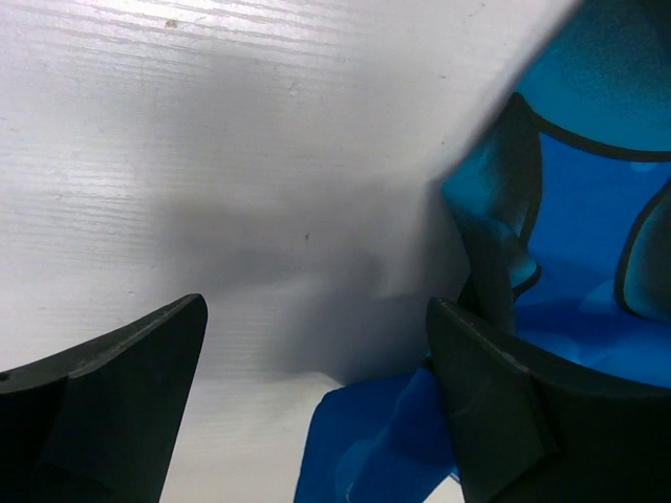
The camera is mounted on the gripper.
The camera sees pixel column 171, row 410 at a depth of 119 millimeters.
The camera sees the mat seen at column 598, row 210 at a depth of 202 millimeters.
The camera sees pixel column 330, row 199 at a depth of 171 millimeters.
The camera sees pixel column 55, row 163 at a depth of 142 millimeters.
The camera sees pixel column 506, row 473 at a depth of 83 millimeters.
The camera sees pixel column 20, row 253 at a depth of 152 millimeters.
